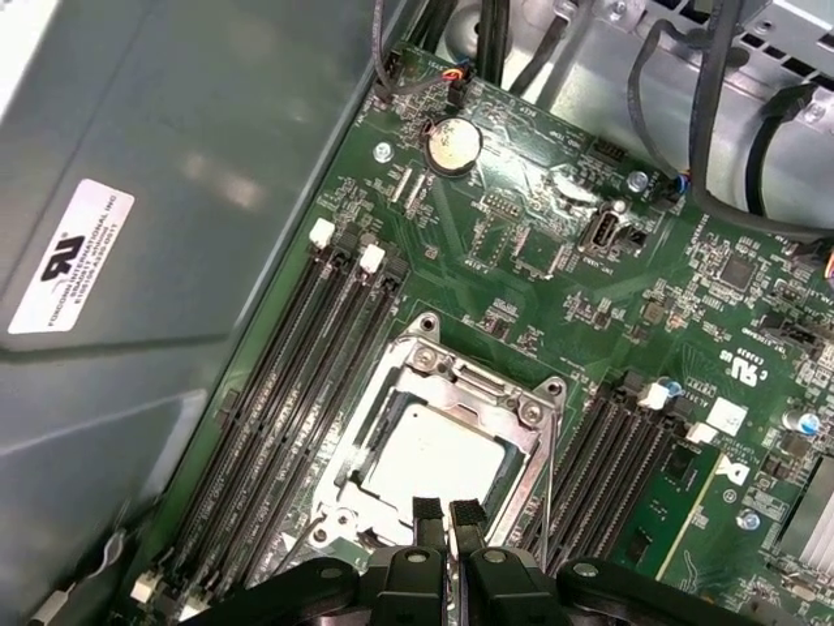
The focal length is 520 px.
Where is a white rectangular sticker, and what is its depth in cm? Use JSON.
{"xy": [61, 283], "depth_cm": 9.4}
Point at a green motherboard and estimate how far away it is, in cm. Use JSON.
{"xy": [545, 257], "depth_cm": 20.2}
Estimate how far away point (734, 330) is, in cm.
20.2
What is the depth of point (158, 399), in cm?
16.3
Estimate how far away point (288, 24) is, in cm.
12.6
